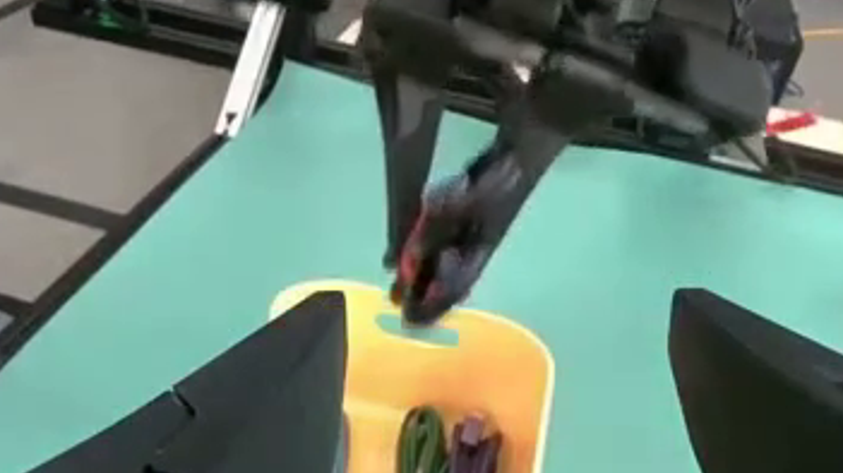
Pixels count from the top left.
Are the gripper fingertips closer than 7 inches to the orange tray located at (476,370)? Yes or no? no
